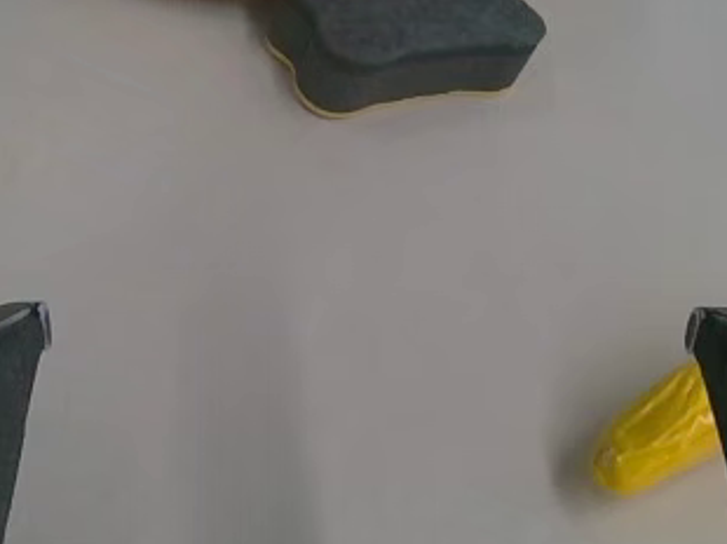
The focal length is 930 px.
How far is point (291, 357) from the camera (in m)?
0.20
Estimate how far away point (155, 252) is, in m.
0.20
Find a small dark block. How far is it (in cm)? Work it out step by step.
Location: (371, 34)
Endpoints: (271, 45), (542, 24)
Apparent size = sqrt((542 - 271)^2 + (45 - 24)^2) = 272 px
Actual size ≈ 7.0 cm
Depth = focal length * actual size / apparent size = 930 * 7.0 / 272 = 23.9 cm
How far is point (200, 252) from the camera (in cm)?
20.5
